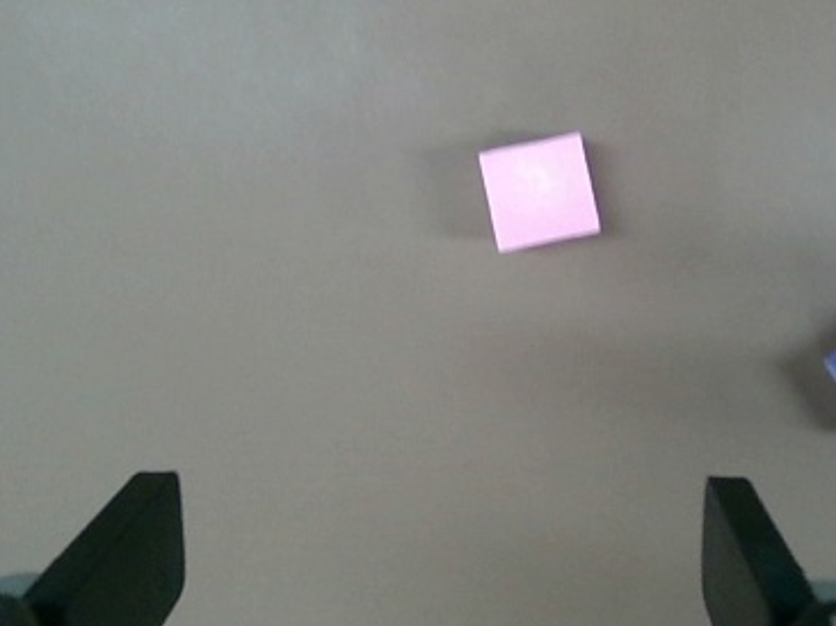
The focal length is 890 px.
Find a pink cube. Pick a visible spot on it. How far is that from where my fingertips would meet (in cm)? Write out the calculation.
Where the fingertips would meet: pixel (442, 527), depth ~ 16.4 cm
Pink cube: pixel (540, 183), depth ~ 53.7 cm
Forward = object depth - fingertip depth = 53.7 - 16.4 = 37.3 cm
Right of the fingertips ~ 3.6 cm
Down from the fingertips ~ -6.8 cm
Straight-line distance = sqrt(forward**2 + right**2 + down**2) = sqrt(37.3**2 + 3.6**2 + (-6.8)**2) = 38.1 cm
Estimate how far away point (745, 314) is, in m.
0.602
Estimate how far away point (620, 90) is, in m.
0.594
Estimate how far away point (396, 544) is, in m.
0.610
